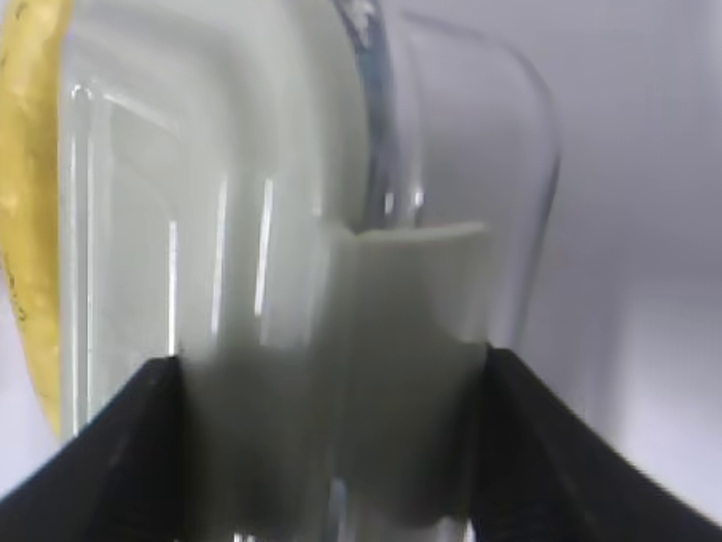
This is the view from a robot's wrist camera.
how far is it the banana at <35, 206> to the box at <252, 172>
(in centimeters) I get 20.5 centimeters.
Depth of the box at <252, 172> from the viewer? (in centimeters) The camera is 9.6 centimeters from the box at <252, 172>.
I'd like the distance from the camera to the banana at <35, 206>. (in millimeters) Around 274 millimeters.
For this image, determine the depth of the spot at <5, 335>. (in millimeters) 426 millimeters, roughly.
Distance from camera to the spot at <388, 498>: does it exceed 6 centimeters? Yes
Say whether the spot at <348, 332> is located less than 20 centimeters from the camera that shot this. Yes
